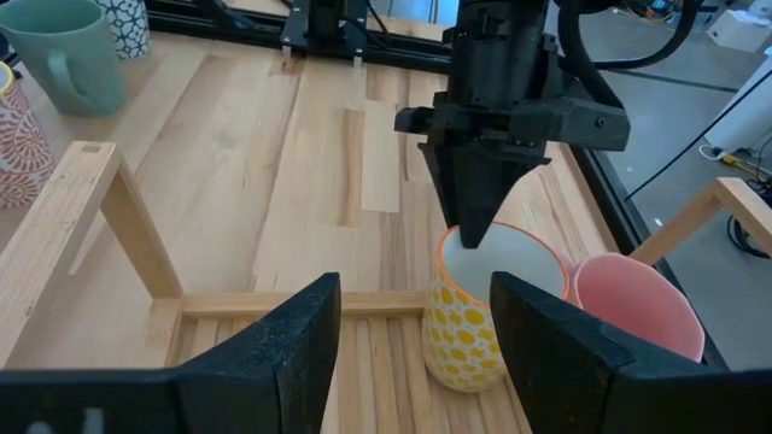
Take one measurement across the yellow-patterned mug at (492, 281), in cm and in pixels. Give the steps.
Real span ≈ 12.5 cm
Edges: (427, 363), (530, 235)
Span in the image = √((530 − 427)² + (363 − 235)²) = 164 px
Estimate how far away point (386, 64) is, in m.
0.614
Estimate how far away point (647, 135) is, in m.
2.380
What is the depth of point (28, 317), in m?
0.132
